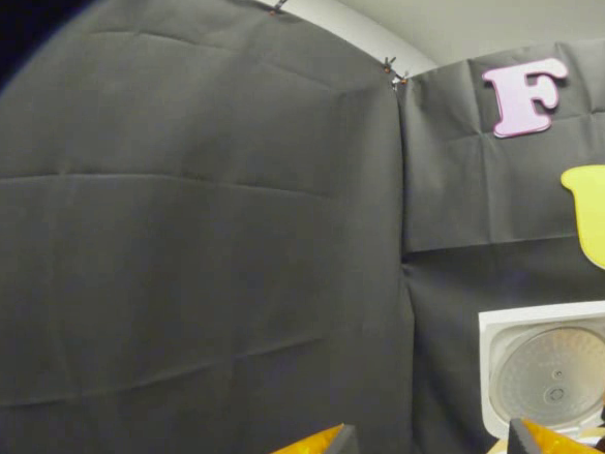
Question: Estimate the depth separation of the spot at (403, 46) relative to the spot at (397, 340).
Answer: 158.6 cm

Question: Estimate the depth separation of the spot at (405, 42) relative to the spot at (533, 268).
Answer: 182.2 cm

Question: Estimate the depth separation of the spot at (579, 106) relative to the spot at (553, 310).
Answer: 34.1 cm

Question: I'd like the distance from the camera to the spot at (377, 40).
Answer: 229.8 cm

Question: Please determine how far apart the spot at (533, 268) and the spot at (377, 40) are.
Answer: 245.3 cm

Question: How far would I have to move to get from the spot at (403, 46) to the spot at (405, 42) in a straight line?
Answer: 8.5 cm

